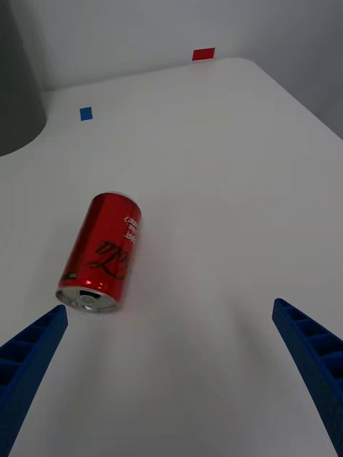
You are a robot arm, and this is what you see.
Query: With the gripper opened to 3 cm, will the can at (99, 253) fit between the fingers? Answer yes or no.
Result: No
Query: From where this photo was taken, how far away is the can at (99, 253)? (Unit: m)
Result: 0.230 m
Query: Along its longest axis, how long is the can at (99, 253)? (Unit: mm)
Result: 113 mm
